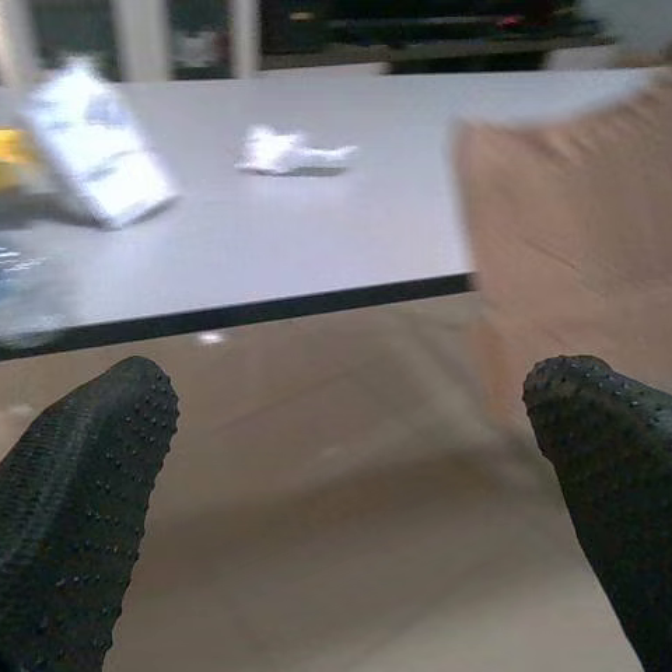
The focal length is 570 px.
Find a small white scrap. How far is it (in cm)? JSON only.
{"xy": [270, 153], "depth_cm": 50.6}
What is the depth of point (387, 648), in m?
0.796
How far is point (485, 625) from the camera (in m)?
0.813
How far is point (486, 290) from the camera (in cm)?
27.2
